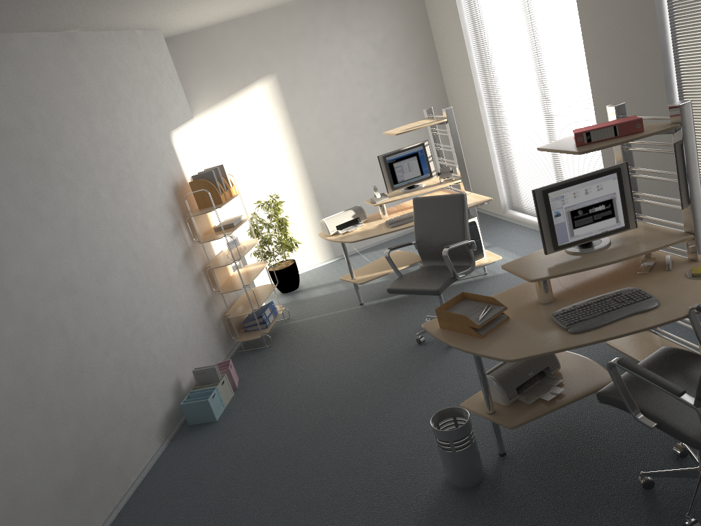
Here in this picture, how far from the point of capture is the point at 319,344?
17.7ft

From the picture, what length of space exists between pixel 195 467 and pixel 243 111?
13.7 feet

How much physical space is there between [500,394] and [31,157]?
319cm

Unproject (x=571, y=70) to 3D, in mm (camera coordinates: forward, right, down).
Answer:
(5132, 1866, -1629)

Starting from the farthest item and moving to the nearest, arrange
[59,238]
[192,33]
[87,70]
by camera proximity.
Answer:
[192,33]
[87,70]
[59,238]

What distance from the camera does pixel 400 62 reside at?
7238 mm

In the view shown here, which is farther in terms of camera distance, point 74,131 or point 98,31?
point 98,31

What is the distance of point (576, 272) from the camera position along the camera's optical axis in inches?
124

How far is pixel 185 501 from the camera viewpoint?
12.4 ft

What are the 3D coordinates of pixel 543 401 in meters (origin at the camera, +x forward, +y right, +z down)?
(3.22, 1.02, 0.73)

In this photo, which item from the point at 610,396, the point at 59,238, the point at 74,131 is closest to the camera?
the point at 610,396

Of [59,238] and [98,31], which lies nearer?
[59,238]

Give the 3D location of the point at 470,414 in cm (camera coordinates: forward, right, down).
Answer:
(377, 75, 94)

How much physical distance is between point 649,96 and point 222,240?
3.95 meters

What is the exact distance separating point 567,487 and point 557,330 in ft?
2.55

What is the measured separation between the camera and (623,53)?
4.38 meters

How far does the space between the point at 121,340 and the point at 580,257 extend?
122 inches

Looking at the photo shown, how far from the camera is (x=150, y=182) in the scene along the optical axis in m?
5.07

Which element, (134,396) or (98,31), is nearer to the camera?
(134,396)

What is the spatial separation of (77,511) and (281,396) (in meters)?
1.60

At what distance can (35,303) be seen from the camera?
363 centimetres

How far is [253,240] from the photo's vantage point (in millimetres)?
5937

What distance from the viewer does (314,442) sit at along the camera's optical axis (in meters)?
3.99
